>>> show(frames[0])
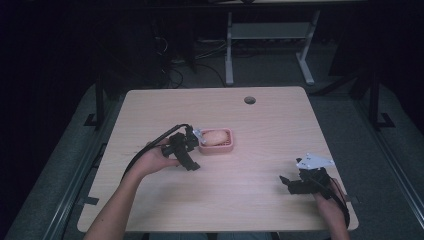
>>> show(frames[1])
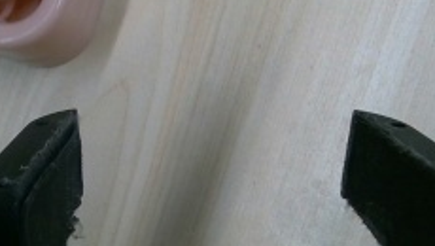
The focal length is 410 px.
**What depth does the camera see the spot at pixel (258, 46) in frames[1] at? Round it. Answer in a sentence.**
The spot at pixel (258, 46) in frames[1] sits about 16 centimeters away.

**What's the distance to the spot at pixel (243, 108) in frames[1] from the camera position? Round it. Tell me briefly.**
Around 16 centimeters.

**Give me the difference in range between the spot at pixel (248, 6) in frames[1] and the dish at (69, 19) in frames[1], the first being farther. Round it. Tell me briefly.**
Roughly 3 centimeters farther from the camera.

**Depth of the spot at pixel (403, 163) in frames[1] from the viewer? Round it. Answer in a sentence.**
The depth is 8 centimeters.

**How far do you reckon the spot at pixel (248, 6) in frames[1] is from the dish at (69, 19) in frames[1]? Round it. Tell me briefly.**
7 centimeters

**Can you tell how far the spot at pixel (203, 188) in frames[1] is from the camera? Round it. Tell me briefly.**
16 centimeters, roughly.

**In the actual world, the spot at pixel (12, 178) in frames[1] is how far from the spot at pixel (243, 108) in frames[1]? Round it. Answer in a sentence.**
That's roughly 10 centimeters.

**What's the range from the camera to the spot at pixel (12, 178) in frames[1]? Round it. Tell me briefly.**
7 centimeters, roughly.

